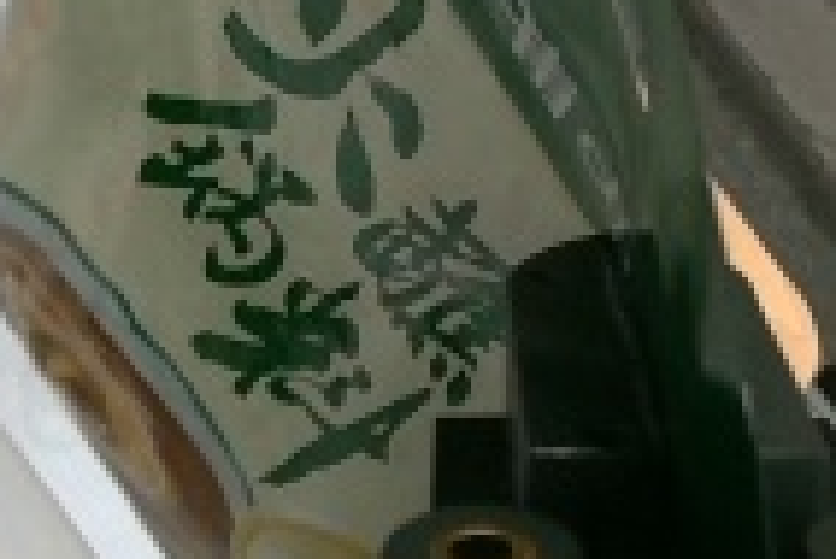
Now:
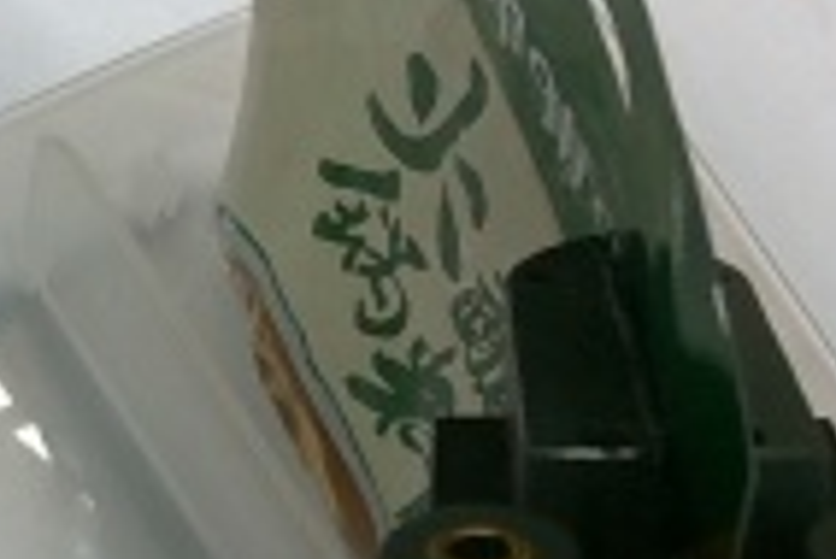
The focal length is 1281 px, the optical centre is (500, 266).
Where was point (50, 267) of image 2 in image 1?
out of view
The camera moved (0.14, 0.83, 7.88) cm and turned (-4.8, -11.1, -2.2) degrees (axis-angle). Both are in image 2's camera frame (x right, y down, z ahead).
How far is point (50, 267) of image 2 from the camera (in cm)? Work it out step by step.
In image 1: out of view, so can't triangulate
Estimated depth ≈ 22.0 cm
